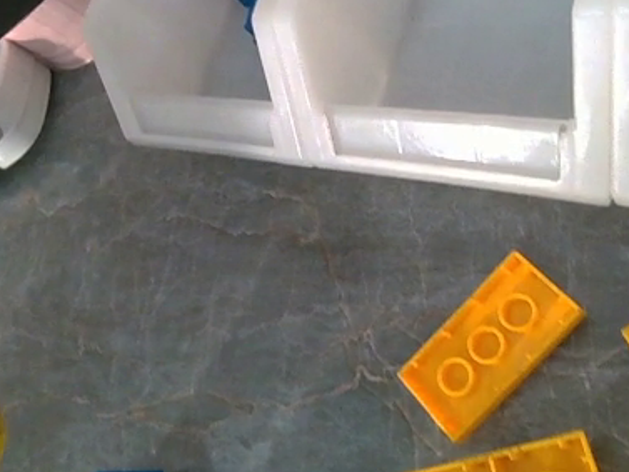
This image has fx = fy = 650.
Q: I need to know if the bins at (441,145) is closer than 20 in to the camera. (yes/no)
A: Yes
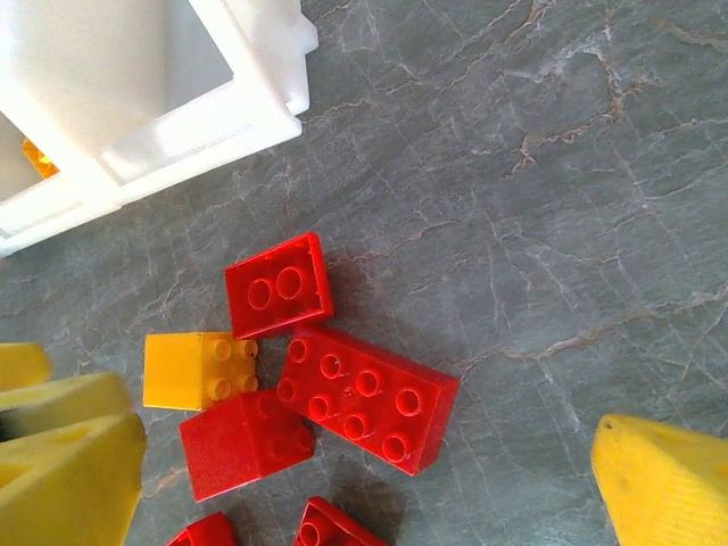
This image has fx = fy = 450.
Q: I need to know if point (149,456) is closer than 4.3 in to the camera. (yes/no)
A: No
